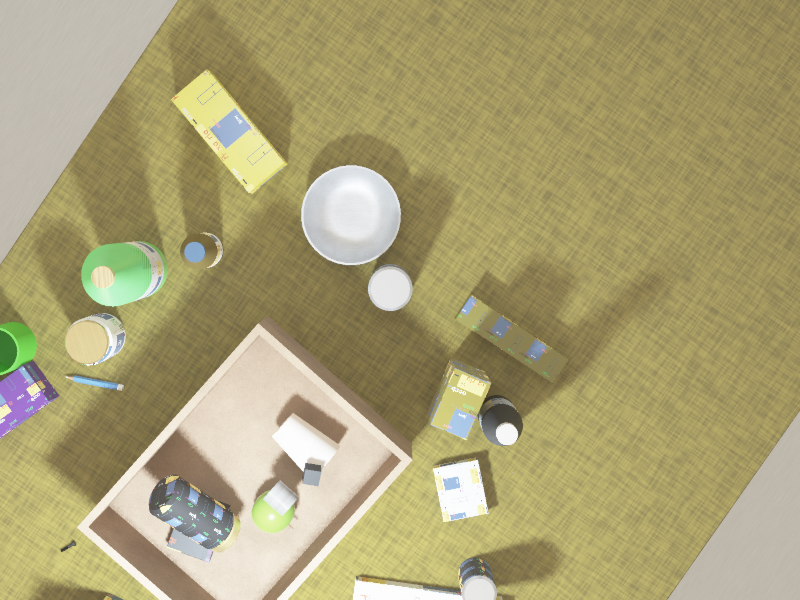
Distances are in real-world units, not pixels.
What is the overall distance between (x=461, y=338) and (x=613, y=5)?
1.856 feet

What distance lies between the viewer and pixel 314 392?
244.6cm

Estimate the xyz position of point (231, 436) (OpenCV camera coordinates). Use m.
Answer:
(-0.263, 0.213, 2.449)

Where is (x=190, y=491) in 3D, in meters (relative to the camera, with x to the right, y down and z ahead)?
(-0.311, 0.285, 2.330)

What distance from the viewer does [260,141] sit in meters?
2.36

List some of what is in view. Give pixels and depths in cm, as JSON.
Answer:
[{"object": "bowl", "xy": [351, 215], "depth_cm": 243.1}]

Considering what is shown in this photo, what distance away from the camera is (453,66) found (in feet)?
7.95

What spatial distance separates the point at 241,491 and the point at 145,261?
42.8 cm

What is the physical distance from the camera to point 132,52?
3166 millimetres

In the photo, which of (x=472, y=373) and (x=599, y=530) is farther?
(x=599, y=530)

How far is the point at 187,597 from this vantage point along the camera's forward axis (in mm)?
2361

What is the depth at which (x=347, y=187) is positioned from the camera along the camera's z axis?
7.960 feet

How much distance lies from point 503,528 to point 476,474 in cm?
10.4

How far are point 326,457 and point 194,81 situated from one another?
602 millimetres

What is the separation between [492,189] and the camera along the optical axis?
2.43 meters

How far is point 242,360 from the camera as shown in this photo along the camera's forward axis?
2.44m
